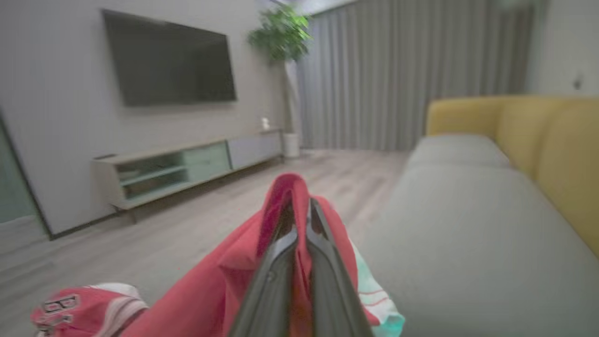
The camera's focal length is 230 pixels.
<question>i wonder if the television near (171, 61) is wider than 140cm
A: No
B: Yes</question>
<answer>A</answer>
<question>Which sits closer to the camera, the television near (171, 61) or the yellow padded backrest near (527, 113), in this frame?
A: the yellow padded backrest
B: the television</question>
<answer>A</answer>
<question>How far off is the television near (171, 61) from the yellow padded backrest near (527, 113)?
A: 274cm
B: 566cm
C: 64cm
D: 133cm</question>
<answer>A</answer>
